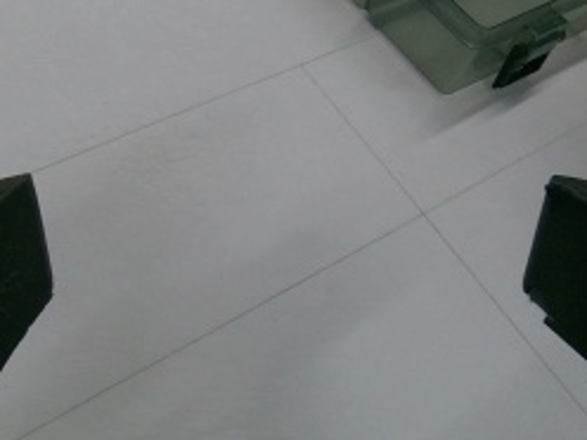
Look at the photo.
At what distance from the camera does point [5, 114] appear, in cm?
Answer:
Roughly 20.8 centimeters
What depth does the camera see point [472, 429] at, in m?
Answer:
Roughly 0.177 meters
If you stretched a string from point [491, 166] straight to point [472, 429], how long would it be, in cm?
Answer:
Roughly 11.3 centimeters
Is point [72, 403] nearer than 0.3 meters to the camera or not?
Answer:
Yes
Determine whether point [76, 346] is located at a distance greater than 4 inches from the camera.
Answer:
Yes
